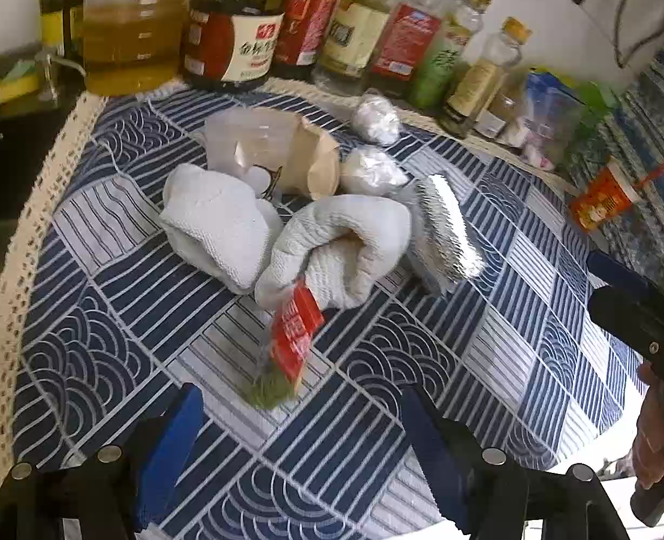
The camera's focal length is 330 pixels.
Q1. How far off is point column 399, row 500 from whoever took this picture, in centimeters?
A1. 17.3cm.

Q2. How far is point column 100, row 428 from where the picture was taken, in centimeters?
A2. 13.6cm.

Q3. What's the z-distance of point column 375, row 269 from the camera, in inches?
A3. 7.4in.

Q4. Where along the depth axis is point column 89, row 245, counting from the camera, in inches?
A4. 7.3in.

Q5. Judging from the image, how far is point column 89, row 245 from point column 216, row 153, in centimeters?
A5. 10.8cm.

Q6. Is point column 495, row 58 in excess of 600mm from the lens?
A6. No.

